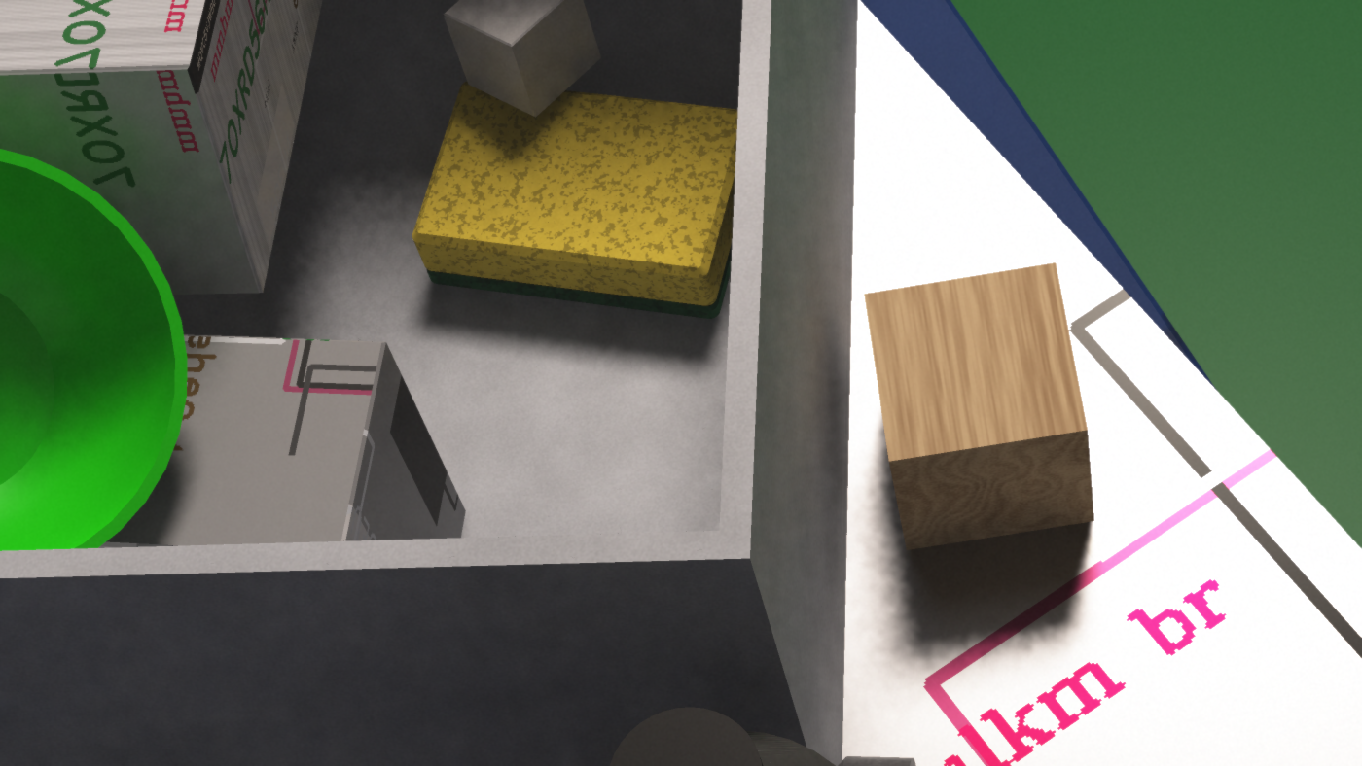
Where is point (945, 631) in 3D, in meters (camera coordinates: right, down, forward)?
(0.068, 0.064, 0.773)

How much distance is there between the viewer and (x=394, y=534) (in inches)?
29.27

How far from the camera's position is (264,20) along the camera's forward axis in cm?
77.3

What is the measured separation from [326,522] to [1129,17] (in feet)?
4.145

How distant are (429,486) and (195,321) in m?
0.119

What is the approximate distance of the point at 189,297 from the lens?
2.816ft

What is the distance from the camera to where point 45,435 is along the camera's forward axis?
0.728m

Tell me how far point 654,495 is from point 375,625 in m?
0.176

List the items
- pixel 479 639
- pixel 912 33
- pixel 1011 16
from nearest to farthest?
pixel 479 639 < pixel 912 33 < pixel 1011 16

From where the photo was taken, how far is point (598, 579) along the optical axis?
61.3 cm

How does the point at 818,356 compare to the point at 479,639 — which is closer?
the point at 479,639

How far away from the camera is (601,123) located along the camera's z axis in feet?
2.742

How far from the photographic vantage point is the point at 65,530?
0.708 m

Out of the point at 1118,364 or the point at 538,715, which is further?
the point at 1118,364

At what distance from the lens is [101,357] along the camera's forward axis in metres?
0.728

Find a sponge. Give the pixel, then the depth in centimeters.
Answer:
(585, 201), 82.4 centimeters

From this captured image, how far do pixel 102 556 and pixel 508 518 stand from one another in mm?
196

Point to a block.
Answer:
[522, 48]

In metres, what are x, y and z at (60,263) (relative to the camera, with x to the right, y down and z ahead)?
(-0.151, -0.029, 0.725)
